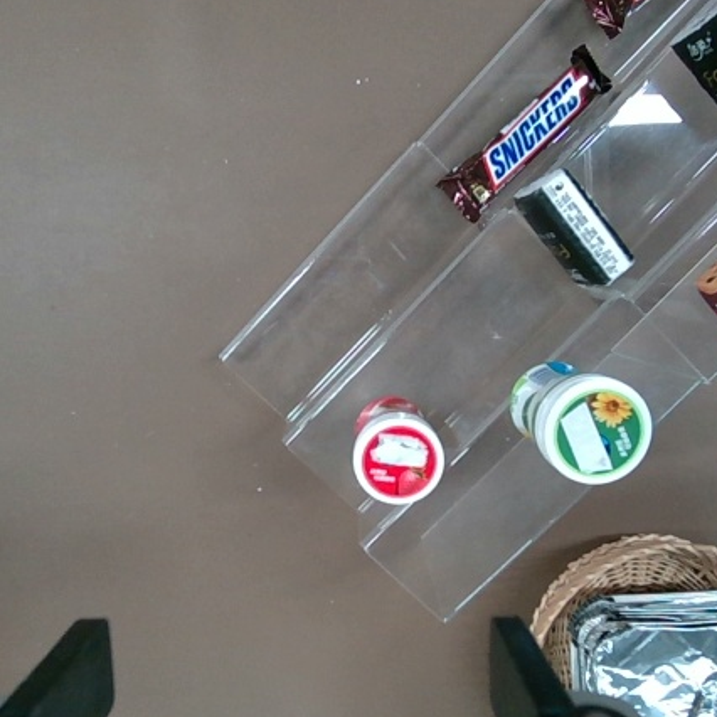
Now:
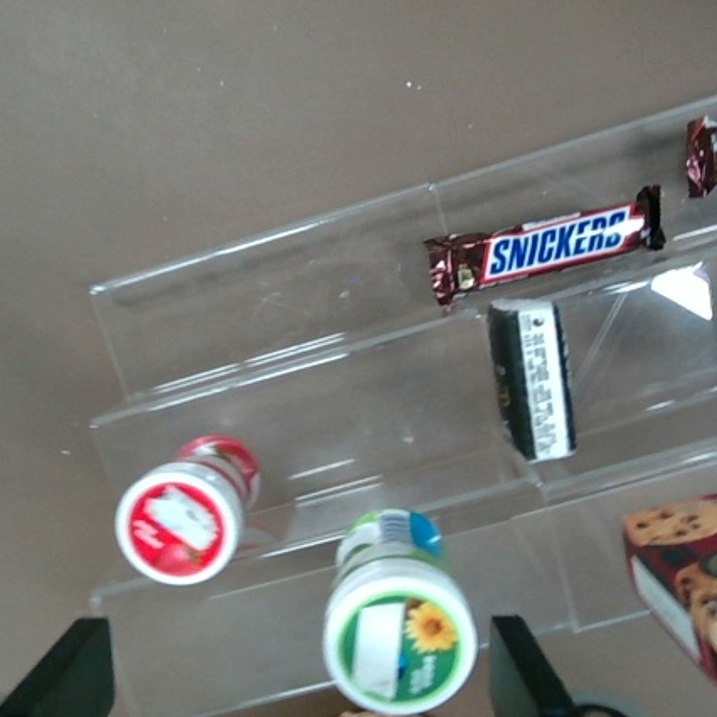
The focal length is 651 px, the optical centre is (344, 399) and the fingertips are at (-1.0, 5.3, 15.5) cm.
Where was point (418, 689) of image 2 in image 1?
[625, 452]
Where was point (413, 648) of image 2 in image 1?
[607, 427]
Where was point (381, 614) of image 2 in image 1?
[575, 417]
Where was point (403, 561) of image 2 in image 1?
[566, 381]
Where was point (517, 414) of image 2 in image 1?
[579, 258]
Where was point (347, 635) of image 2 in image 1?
[560, 443]
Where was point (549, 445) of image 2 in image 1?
[614, 265]
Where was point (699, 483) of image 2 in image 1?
out of view
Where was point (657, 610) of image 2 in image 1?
out of view
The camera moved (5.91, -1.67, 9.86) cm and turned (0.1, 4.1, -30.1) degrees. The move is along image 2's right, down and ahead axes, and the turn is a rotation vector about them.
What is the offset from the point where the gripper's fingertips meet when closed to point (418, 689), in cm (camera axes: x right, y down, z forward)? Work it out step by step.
In image 1: (625, 452)
Lens distortion: small
Without the rotation = (625, 452) rotated by (-0.1, -4.1, 30.1) degrees = (511, 570)
Shift in y = 570 - 689 = -119 px
Pixels from centre = 570 - 399 = 171 px
Depth = (focal length * move down - pixels from centre * move ahead) / shift = (651 * (-1.67) - 171 * 9.86) / (-119) = (-1087.17 - 1686.06) / (-119) = -2773.23 / (-119) = 23.3 cm
Right of the camera = (x - centre x) * depth / focal length = (418 - 344) * 23.3 / 651 = 2.6 cm
Down from the camera = (y - centre y) * depth / focal length = (689 - 399) * 23.3 / 651 = 10.4 cm
Offset = (right, down, depth) - fingertips = (2.6, 10.4, 23.3) - (-1.0, 5.3, 15.5) = (3.6, 5.1, 7.8) cm
Between the fingers? no
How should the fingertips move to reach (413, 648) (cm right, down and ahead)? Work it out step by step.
In image 1: (607, 427)
Lens distortion: small
Without the rotation = (607, 427) rotated by (-0.1, -4.1, 30.1) degrees = (508, 541)
Shift in y = 541 - 648 = -107 px
Pixels from centre = 541 - 399 = 142 px
Depth = (focal length * move down - pixels from centre * move ahead) / shift = (651 * (-1.67) - 142 * 9.86) / (-107) = (-1087.17 - 1400.12) / (-107) = -2487.29 / (-107) = 23.2 cm
Right of the camera = (x - centre x) * depth / focal length = (413 - 344) * 23.2 / 651 = 2.5 cm
Down from the camera = (y - centre y) * depth / focal length = (648 - 399) * 23.2 / 651 = 8.9 cm
Offset = (right, down, depth) - fingertips = (2.5, 8.9, 23.2) - (-1.0, 5.3, 15.5) = (3.5, 3.6, 7.7) cm
Between the fingers? no
